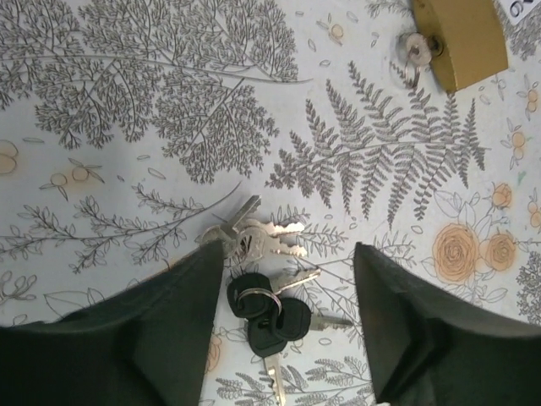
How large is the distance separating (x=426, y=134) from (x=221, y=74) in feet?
0.44

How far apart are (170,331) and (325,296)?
0.13m

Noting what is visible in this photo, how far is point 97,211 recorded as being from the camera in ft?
0.57

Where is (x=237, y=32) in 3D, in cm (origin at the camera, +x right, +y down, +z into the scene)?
(-1.7, -9.0, 19.3)

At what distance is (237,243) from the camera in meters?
0.19

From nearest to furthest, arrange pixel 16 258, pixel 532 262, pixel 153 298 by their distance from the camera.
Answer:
pixel 153 298, pixel 16 258, pixel 532 262

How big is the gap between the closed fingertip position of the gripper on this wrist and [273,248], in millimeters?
47

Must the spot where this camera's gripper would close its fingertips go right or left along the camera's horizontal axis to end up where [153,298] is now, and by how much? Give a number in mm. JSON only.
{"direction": "left", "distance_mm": 36}

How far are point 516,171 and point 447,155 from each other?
65 mm

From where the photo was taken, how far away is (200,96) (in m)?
0.19

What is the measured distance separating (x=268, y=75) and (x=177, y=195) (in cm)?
8.0

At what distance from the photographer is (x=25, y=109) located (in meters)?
0.17

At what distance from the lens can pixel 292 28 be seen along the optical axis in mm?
202

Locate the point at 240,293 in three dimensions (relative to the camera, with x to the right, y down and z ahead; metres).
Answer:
(-0.015, 0.046, 0.185)

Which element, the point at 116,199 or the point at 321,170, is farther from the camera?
the point at 321,170

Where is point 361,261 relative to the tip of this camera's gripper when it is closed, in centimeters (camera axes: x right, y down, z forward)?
(2.8, 0.2, -1.0)

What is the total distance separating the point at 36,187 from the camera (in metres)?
0.17

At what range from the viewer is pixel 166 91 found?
18.3 cm

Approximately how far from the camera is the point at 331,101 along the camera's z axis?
208 millimetres

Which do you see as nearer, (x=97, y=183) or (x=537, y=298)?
(x=97, y=183)

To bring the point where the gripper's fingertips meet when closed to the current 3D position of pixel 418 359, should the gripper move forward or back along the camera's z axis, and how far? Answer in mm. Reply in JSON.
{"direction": "back", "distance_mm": 74}

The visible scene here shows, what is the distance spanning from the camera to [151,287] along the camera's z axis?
0.10m

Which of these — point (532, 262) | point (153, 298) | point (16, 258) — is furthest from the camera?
point (532, 262)

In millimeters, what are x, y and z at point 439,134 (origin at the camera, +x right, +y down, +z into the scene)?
(111, -44, 230)

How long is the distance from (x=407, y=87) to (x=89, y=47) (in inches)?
6.97

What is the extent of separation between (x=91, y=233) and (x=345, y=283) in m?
0.14

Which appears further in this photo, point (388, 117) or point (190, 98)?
point (388, 117)
